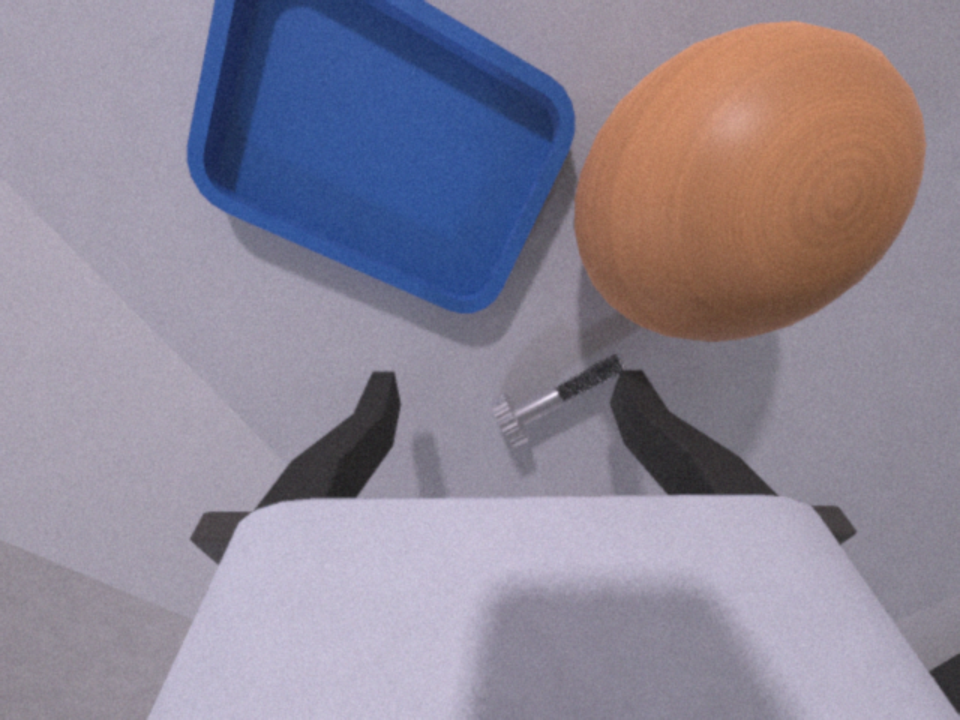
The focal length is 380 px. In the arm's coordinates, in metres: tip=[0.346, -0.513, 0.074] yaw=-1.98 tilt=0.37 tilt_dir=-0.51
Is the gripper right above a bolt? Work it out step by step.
Bolt: at (551, 399)
Spot straight below the gripper: (499, 361)
Error right in the image ≈ 0.017 m
Error up in the image ≈ -0.009 m
Image right, in the arm's axes = (cos(yaw), sin(yaw)) = (cos(-1.98), sin(-1.98)) = (-0.398, -0.917)
Image up, in the arm's axes = (-sin(yaw), cos(yaw)) = (0.917, -0.398)
Move = error right × image right + error up × image up = 0.017 × (-0.398, -0.917) + (-0.009) × (0.917, -0.398) = (-0.015, -0.012) m
New position = tip + move = (0.346, -0.513) + (-0.015, -0.012) = (0.331, -0.525) m
Length of the move = √((-0.015)² + (-0.012)²) = 0.019 m
Lined up (within 0.02 m)? 0.019 < 0.02, so yes
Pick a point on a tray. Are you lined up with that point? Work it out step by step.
Tray: at (378, 140)
Spot straight below the gripper: (499, 361)
Error right in the image ≈ -0.036 m
Error up in the image ≈ 0.071 m
Image right, in the arm's axes = (cos(yaw), sin(yaw)) = (cos(-1.98), sin(-1.98)) = (-0.398, -0.917)
Image up, in the arm's axes = (-sin(yaw), cos(yaw)) = (0.917, -0.398)
Move = error right × image right + error up × image up = -0.036 × (-0.398, -0.917) + 0.071 × (0.917, -0.398) = (0.079, 0.005) m
New position = tip + move = (0.346, -0.513) + (0.079, 0.005) = (0.425, -0.508) m
Length of the move = √(0.079² + 0.005²) = 0.079 m
Lined up (within 0.02 m)? 0.079 ≥ 0.02, so no
